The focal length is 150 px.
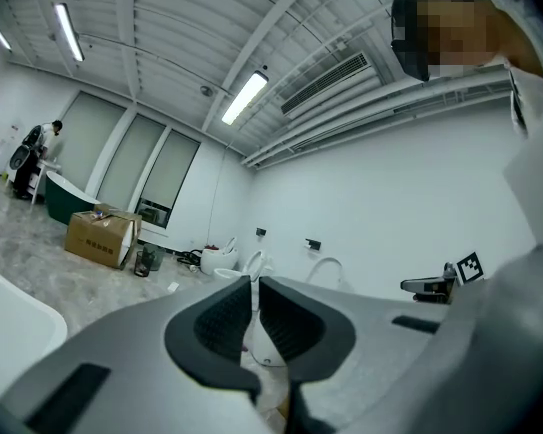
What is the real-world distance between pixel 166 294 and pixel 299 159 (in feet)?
9.306

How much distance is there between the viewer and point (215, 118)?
101.41 inches

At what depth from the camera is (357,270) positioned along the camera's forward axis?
1.362 meters

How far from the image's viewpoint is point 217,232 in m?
3.331

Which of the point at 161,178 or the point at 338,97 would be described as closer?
the point at 338,97

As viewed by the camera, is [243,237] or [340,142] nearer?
[340,142]

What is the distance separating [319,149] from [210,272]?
9.282ft

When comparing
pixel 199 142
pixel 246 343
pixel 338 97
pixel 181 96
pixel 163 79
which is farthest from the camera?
pixel 199 142

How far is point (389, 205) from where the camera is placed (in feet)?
4.243

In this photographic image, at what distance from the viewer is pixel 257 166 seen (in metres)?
3.725

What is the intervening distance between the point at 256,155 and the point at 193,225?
203.1cm

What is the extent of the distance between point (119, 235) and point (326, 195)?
258.3 centimetres

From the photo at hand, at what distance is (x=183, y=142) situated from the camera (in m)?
2.866

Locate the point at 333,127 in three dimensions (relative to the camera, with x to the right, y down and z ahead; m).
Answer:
(0.837, -1.148, 1.732)

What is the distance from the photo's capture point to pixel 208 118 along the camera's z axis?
2343 millimetres

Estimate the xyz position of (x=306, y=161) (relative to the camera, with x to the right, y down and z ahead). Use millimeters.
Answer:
(605, -930, 2442)

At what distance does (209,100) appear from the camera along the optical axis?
6.883 feet

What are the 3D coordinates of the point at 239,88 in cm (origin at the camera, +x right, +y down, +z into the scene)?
(-43.8, -193.1, 177.7)

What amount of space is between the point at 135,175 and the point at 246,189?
259.5cm

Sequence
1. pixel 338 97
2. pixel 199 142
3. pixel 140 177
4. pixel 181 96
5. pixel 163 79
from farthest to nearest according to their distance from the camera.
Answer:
pixel 199 142
pixel 140 177
pixel 181 96
pixel 163 79
pixel 338 97

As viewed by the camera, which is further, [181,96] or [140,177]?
[140,177]

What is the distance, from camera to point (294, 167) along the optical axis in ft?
8.698

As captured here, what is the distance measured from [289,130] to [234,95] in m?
1.045
